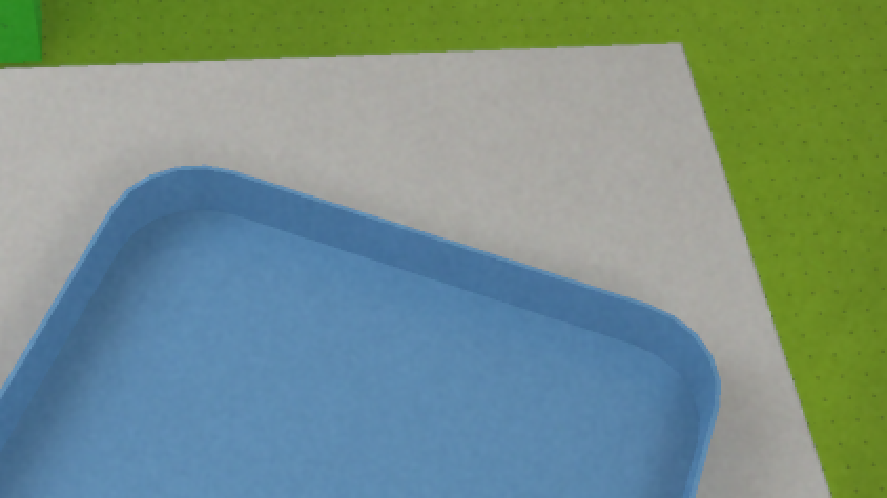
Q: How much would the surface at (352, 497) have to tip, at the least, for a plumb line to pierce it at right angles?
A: 0°.
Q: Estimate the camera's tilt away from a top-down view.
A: 39°.
